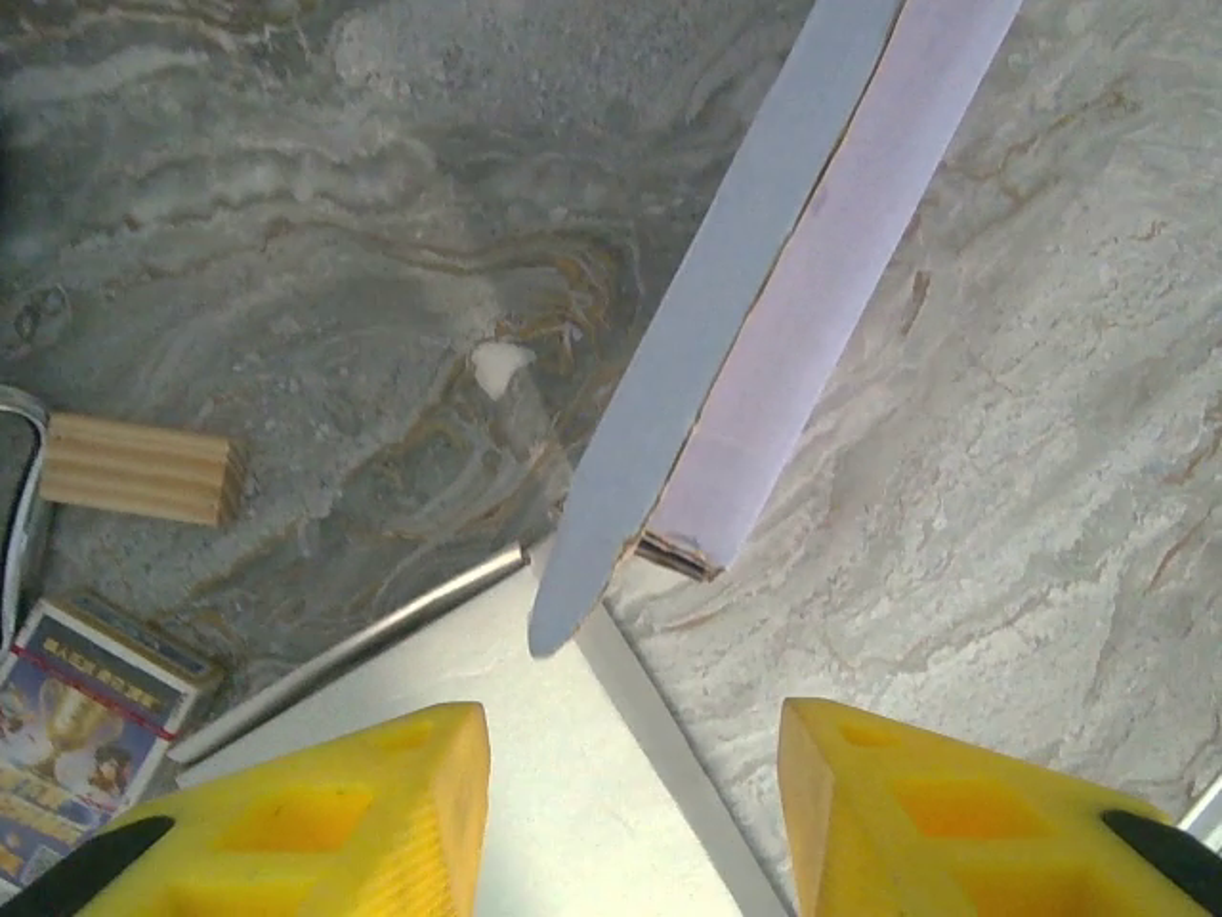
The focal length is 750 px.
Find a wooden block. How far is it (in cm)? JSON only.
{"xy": [111, 467], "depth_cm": 24.5}
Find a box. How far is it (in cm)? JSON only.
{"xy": [100, 692], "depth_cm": 24.2}
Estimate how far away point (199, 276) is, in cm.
26.0
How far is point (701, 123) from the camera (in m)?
0.264
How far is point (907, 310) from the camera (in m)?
0.266
